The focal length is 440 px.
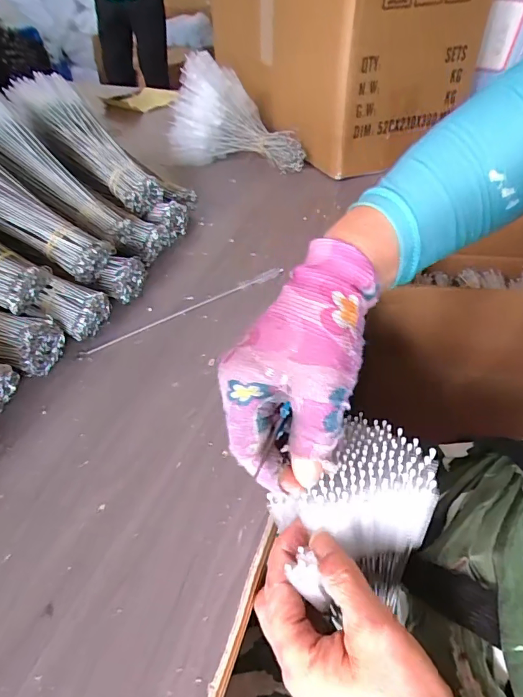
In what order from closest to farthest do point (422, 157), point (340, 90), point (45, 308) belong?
point (422, 157) < point (45, 308) < point (340, 90)

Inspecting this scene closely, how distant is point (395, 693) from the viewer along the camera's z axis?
19.3 centimetres

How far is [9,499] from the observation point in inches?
11.78

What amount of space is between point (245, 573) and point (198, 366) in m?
0.186

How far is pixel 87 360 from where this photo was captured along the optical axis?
0.404 m

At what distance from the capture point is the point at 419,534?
0.870 ft

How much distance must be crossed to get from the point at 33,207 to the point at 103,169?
14.8cm

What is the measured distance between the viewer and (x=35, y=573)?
0.263m

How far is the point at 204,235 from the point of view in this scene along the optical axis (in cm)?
57.8

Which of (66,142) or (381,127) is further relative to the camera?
(381,127)

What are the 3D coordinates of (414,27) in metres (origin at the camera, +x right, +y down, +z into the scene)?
(0.202, -0.425, 0.599)

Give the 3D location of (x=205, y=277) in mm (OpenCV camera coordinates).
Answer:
(-63, -80, 501)

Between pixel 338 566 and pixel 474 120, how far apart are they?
0.264 meters

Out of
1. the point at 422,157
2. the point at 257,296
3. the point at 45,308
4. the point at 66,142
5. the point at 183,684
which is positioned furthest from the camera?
the point at 66,142

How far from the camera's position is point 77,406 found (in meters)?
0.362

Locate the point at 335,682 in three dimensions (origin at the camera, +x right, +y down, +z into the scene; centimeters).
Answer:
(3.4, 15.6, 20.2)

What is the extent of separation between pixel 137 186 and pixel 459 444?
442 millimetres

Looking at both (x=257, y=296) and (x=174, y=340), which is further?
(x=257, y=296)

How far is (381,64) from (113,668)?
2.361ft

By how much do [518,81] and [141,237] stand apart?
37.5 centimetres

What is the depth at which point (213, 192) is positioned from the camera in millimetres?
674

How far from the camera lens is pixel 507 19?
68.6cm

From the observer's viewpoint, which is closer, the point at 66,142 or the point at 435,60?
the point at 66,142
